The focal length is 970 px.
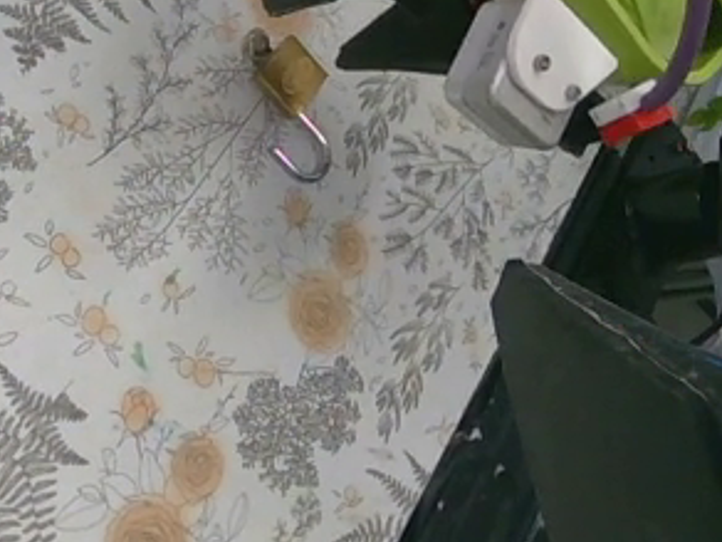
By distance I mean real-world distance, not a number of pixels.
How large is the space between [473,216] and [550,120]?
256 millimetres

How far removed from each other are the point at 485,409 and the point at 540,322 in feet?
1.479

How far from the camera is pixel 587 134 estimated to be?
0.353 metres

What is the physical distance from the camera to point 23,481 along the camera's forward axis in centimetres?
38.9

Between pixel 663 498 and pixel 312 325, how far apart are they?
404 millimetres

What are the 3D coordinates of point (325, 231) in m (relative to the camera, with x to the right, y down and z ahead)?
(-0.020, -0.021, 0.518)

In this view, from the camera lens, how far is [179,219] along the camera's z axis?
45.9 cm

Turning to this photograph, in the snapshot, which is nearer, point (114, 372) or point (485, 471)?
point (114, 372)

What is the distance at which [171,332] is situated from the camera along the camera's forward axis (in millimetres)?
446

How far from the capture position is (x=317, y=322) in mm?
505

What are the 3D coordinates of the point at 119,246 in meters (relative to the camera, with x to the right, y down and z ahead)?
(-0.110, -0.011, 0.435)

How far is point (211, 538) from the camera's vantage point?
444 mm

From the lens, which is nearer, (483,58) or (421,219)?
(483,58)

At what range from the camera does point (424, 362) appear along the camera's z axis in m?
0.549

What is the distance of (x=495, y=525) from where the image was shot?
1.858ft

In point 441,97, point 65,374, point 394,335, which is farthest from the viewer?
point 441,97

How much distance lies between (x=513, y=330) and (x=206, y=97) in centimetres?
36.2

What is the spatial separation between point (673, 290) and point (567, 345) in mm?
624

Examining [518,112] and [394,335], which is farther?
[394,335]

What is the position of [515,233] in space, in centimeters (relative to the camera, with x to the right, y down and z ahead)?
(9.4, -2.4, 62.1)

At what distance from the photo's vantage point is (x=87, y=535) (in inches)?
15.91

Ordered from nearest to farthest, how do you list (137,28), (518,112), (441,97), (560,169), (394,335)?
1. (518,112)
2. (137,28)
3. (394,335)
4. (441,97)
5. (560,169)
